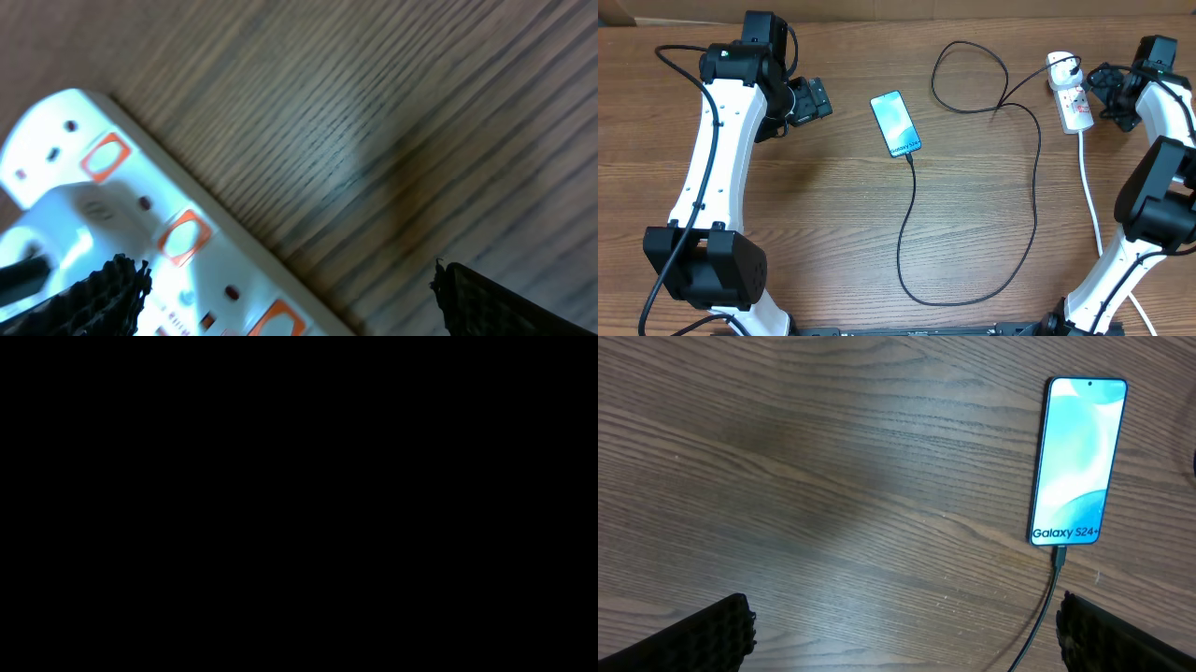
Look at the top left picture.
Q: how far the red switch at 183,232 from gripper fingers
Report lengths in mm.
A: 60 mm
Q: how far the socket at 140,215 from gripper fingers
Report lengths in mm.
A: 79 mm
